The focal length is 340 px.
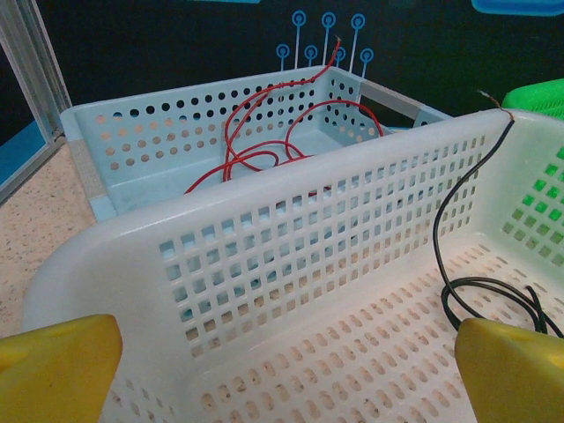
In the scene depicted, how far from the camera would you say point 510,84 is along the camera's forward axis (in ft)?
1.539

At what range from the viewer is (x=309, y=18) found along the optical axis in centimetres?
42.2

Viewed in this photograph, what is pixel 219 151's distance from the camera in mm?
381

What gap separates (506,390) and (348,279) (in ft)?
0.537

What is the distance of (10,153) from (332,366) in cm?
45.3

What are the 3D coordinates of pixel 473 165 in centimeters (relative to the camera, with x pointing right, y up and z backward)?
(14.1, 3.4, -25.0)

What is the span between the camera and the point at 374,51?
44.5 centimetres

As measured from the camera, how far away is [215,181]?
345 mm

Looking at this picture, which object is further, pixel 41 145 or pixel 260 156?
pixel 41 145

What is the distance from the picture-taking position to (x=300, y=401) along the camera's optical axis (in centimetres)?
18.7

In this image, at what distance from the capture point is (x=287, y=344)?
0.694 ft

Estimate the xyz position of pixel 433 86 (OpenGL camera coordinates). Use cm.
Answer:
(21.0, 17.2, -47.3)

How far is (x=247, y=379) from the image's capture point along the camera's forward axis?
0.639ft

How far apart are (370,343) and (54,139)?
47.1cm

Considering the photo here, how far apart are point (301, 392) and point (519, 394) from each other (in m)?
0.142

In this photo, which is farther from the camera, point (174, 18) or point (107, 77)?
point (107, 77)

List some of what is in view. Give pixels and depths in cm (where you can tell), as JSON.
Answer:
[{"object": "black cable", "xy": [448, 284]}, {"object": "light blue basket", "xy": [132, 141], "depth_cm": 31.8}, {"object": "white basket", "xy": [291, 229]}]

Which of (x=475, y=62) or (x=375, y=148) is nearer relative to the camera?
(x=375, y=148)
